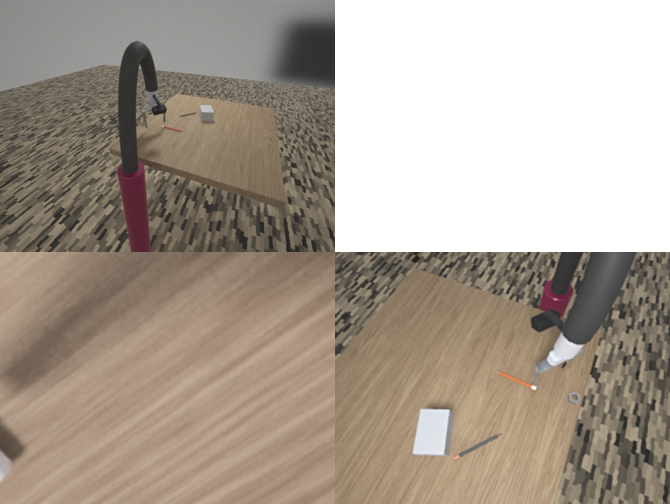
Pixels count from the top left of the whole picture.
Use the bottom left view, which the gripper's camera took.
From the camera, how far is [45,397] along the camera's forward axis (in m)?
0.143

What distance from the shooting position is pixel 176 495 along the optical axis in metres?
0.150

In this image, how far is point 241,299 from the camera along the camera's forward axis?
129mm

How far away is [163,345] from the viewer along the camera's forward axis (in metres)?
0.135

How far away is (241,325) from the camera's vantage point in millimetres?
131
